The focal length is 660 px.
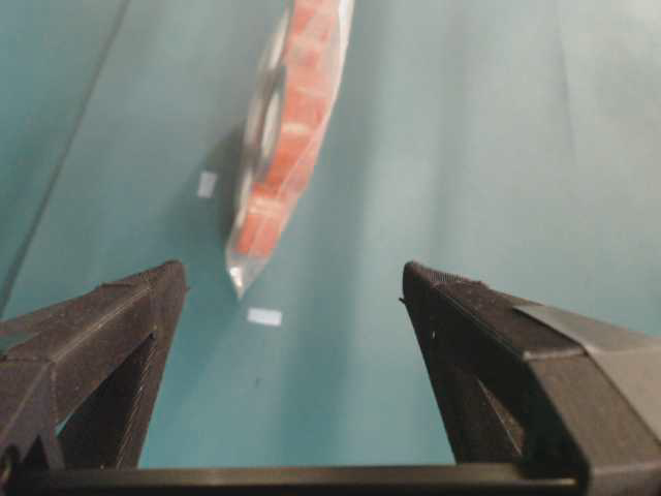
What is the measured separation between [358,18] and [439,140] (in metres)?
0.119

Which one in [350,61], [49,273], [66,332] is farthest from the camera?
[350,61]

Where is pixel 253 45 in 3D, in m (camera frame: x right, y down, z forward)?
(-0.042, -0.129, 0.428)

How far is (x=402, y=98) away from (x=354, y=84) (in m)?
0.033

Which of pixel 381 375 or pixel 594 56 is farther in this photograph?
pixel 594 56

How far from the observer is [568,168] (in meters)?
0.429

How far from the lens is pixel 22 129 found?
0.356 m

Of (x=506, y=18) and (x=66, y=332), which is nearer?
(x=66, y=332)

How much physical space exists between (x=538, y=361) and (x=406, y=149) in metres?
0.336

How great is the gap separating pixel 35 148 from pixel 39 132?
1.1 centimetres

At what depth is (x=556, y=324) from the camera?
0.308 feet

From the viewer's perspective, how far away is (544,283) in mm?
375

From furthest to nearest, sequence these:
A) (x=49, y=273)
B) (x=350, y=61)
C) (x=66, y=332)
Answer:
(x=350, y=61) > (x=49, y=273) > (x=66, y=332)

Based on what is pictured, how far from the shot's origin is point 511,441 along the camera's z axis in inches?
4.27

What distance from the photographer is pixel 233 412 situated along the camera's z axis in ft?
1.002

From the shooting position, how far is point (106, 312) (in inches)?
4.11

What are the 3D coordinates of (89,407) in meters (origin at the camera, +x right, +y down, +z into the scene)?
(-0.041, 0.030, 0.118)

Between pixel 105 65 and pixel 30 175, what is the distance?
0.091 metres

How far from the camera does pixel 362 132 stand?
410 mm

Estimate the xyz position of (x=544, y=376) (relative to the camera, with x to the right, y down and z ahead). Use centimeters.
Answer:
(2.8, 1.6, 8.0)

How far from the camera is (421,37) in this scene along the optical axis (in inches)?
18.60

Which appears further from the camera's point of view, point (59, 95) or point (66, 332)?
point (59, 95)

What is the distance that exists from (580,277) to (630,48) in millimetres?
240
